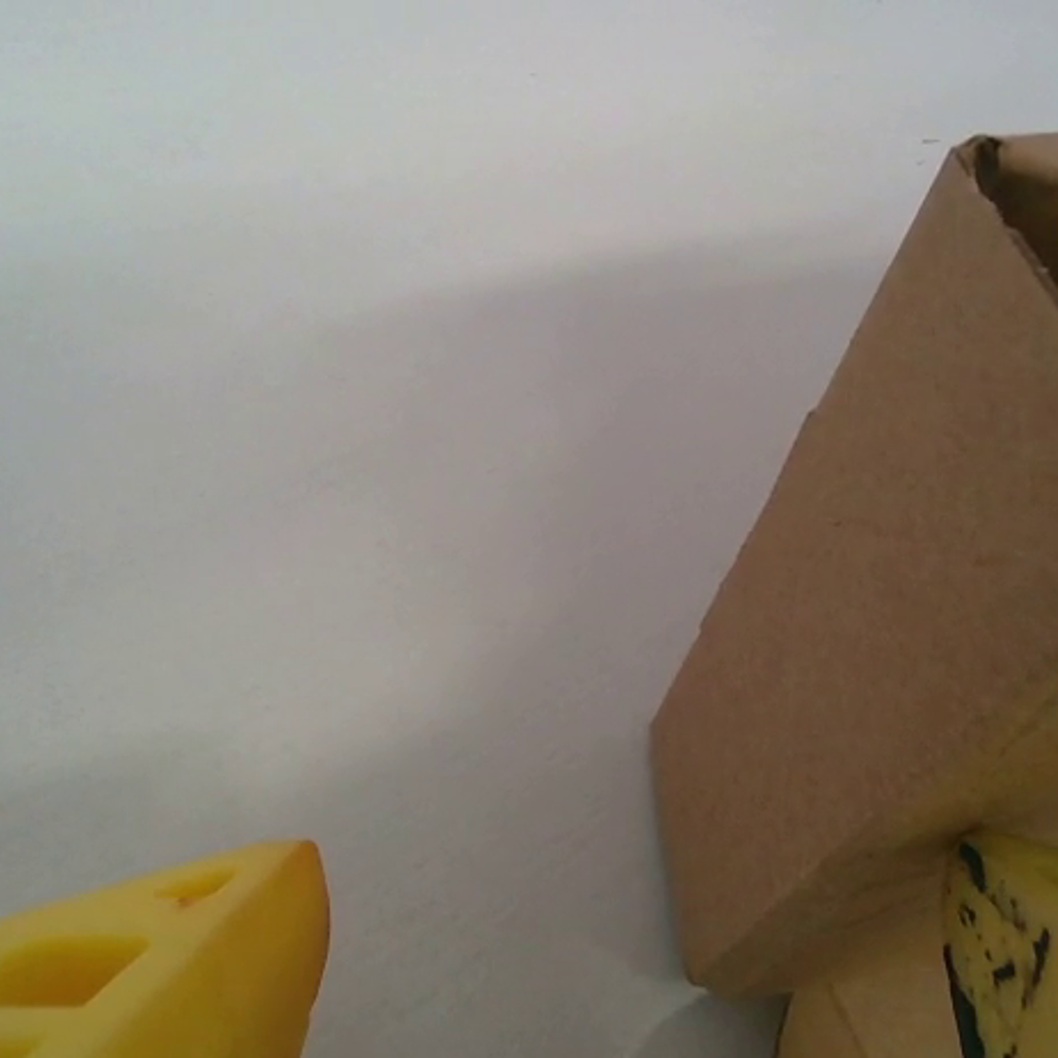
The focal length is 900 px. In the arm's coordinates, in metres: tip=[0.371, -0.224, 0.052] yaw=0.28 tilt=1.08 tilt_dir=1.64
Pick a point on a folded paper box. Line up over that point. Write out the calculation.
Folded paper box: at (974, 621)
Going straight down, the gripper lands at: (540, 944)
Error right in the picture ≈ 0.013 m
Error up in the picture ≈ 0.013 m
Picture right, in the arm's axes = (cos(yaw), sin(yaw)) = (cos(0.28), sin(0.28)) = (0.961, 0.276)
Picture up, in the arm's axes = (-sin(yaw), cos(yaw)) = (-0.276, 0.961)
Move = error right × picture right + error up × picture up = 0.013 × (0.961, 0.276) + 0.013 × (-0.276, 0.961) = (0.009, 0.016) m
Goal = tip + move = (0.371, -0.224) + (0.009, 0.016) = (0.380, -0.208) m
Distance to move = √(0.009² + 0.016²) = 0.018 m
Lined up already (within 0.02 m)? 0.018 < 0.02, so yes
